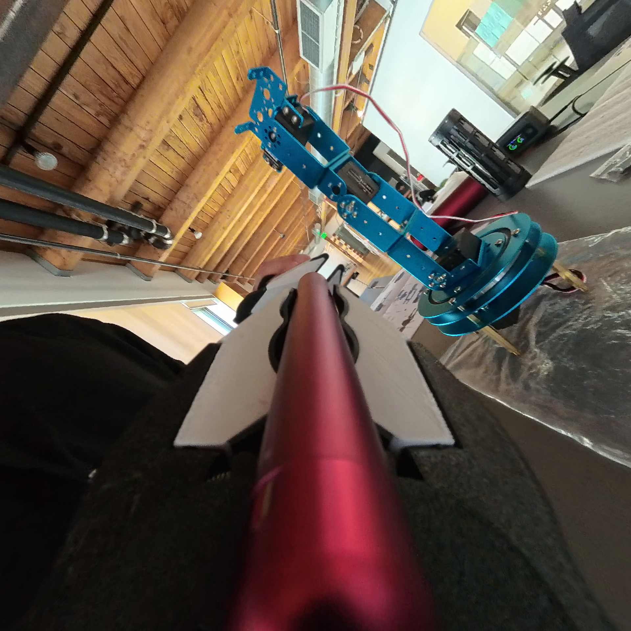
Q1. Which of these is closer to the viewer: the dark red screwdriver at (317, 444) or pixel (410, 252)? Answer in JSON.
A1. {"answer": "dark red screwdriver at (317, 444)"}

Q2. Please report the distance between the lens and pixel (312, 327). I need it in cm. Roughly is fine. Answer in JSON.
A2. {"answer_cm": 9}

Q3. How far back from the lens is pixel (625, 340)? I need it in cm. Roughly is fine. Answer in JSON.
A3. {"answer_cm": 17}

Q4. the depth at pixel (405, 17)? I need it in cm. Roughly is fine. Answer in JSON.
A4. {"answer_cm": 406}

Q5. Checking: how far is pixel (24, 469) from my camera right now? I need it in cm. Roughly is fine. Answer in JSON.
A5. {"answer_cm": 20}

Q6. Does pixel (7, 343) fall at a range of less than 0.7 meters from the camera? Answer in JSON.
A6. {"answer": true}

